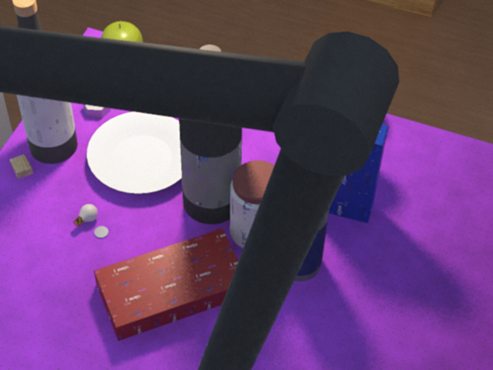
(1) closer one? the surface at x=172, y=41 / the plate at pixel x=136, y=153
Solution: The plate at pixel x=136, y=153
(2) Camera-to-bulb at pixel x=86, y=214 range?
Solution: 1.47 metres
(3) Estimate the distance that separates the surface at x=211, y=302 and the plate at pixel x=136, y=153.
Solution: 0.31 metres
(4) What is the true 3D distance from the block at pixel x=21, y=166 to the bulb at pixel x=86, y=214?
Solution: 0.14 metres
